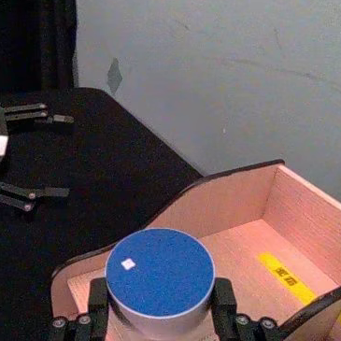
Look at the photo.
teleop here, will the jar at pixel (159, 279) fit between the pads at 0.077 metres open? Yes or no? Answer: Yes
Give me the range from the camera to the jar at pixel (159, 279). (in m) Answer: Approximately 0.151 metres
